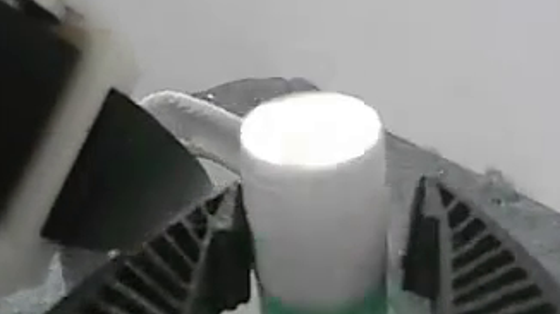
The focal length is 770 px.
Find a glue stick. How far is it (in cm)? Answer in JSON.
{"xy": [311, 144], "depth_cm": 11.2}
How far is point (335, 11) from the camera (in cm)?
73.7
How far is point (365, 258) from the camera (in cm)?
11.6
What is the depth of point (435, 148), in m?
0.65
